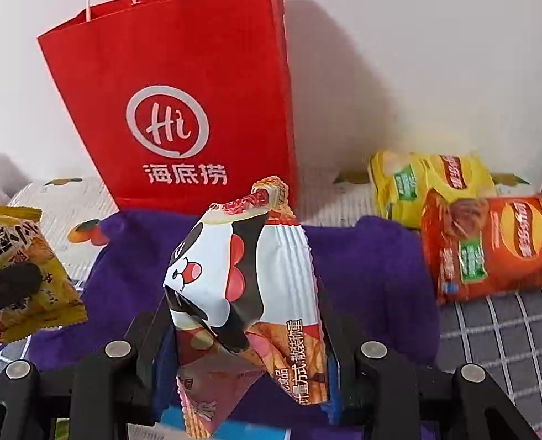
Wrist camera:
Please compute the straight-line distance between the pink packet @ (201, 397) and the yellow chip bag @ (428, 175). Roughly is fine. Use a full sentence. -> Measured point to point, the pink packet @ (201, 397) and the yellow chip bag @ (428, 175) are 35 cm apart.
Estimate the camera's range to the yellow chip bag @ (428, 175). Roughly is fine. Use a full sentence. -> Relative to the camera, the yellow chip bag @ (428, 175) sits at a depth of 37 cm.
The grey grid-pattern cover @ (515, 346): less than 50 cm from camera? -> yes
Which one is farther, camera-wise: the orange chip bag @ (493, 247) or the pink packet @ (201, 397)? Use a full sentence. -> Comparing the orange chip bag @ (493, 247) with the pink packet @ (201, 397), the object at greater depth is the orange chip bag.
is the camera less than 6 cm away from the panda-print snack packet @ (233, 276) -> no
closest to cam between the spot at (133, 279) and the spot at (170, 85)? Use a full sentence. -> Out of the spot at (133, 279) and the spot at (170, 85), closest to the camera is the spot at (170, 85).
